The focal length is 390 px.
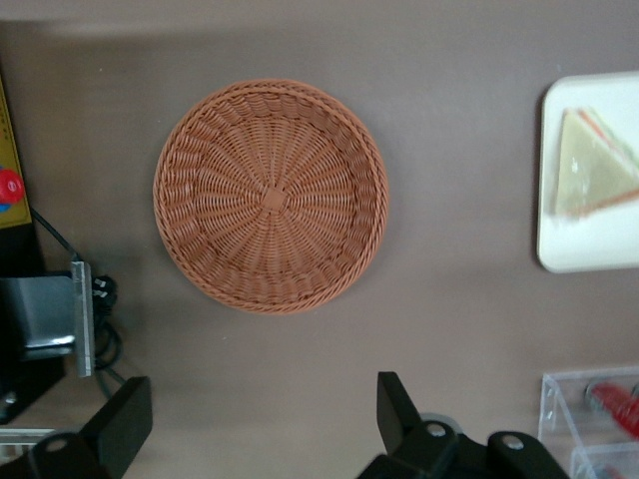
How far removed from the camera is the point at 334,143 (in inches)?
20.18

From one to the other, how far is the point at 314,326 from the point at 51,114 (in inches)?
18.07

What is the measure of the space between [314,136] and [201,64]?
0.17 metres

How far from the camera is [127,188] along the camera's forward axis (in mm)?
528

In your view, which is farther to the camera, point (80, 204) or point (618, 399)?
point (618, 399)

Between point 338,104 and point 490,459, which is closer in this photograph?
point 490,459

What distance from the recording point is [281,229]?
1.749 feet

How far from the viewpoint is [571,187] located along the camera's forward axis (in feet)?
1.80

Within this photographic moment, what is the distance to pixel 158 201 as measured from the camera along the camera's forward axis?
0.48 metres

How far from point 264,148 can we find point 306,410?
0.40 m

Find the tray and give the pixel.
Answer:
[559, 249]

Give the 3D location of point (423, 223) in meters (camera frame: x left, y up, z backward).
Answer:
(-0.145, 0.031, -0.554)

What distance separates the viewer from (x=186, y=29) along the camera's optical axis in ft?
1.62

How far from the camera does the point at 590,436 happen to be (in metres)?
0.63

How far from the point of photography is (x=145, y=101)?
508 mm

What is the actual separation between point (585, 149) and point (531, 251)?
15.9cm

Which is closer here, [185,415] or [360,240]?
[360,240]

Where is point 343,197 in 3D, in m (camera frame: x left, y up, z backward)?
(-0.029, 0.065, -0.527)
